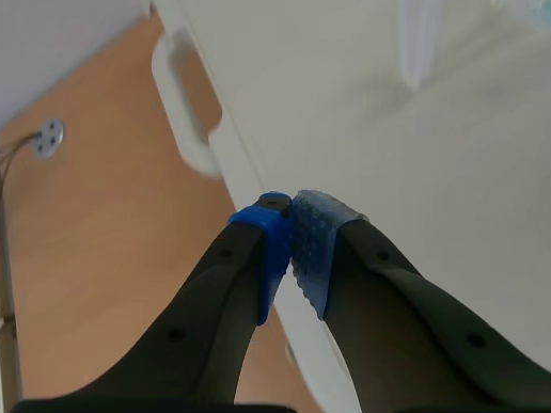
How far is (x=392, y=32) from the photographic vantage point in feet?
0.82

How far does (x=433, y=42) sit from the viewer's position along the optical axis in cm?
24.0

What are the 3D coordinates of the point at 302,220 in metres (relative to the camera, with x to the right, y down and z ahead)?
(0.007, 0.004, 0.118)

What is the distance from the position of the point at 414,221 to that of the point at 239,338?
15.1 cm

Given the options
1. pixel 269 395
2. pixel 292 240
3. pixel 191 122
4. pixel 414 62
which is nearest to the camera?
pixel 292 240

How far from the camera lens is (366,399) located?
0.09 meters

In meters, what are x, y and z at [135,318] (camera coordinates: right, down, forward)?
(-0.179, 0.143, 0.528)

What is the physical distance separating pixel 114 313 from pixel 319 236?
0.50 meters

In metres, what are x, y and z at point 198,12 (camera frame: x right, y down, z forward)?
(-0.060, -0.152, 0.319)

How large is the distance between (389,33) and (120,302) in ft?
1.51

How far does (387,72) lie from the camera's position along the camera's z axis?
0.25 m

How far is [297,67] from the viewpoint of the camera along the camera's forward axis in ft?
0.89

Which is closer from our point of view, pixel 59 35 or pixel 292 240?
pixel 292 240

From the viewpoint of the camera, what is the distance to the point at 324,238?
108 mm

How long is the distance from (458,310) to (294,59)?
0.23 metres

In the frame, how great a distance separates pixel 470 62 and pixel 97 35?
0.65 metres

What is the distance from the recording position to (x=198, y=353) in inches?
2.56

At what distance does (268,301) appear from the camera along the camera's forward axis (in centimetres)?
11.3

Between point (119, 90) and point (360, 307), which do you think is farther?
point (119, 90)

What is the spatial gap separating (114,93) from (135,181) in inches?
6.82

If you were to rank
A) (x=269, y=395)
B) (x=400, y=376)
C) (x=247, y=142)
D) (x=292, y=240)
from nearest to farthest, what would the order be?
1. (x=400, y=376)
2. (x=292, y=240)
3. (x=247, y=142)
4. (x=269, y=395)

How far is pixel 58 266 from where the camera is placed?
60.3cm

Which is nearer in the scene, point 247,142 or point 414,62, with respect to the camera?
point 414,62
